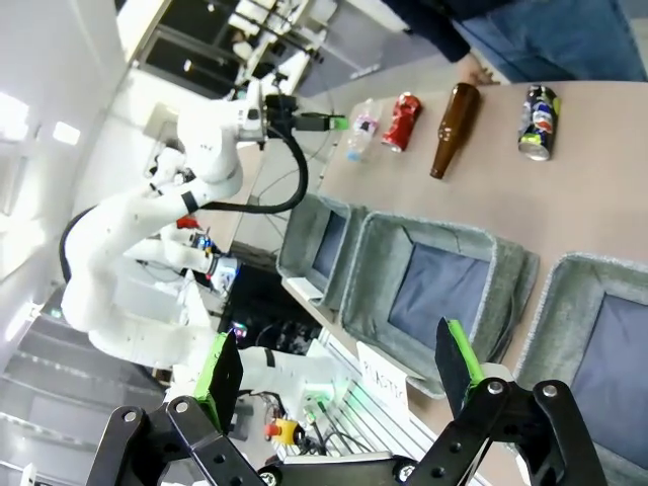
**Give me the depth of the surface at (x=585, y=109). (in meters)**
0.429 meters

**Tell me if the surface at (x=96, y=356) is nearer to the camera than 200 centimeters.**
no

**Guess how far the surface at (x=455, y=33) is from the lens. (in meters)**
0.628 meters

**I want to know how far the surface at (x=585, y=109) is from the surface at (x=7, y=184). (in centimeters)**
415.4 centimeters

